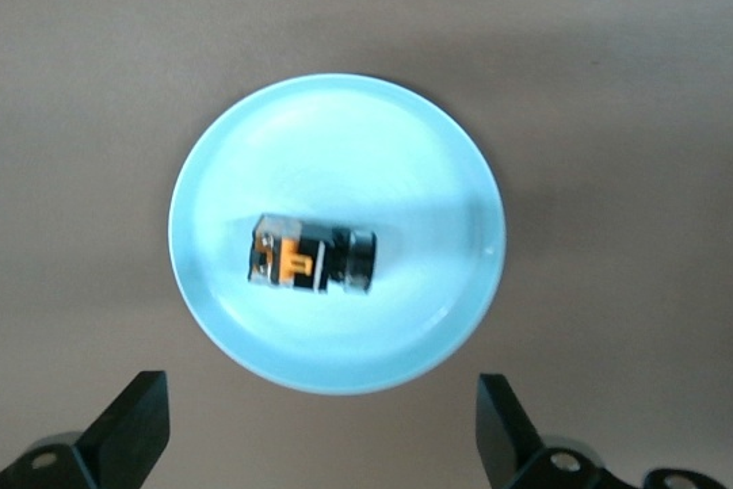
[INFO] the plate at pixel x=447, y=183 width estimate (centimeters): 18.6
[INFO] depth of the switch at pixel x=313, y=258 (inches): 10.8
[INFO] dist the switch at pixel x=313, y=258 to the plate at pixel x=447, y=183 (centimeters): 8.5
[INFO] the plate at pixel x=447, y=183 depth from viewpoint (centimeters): 29.2
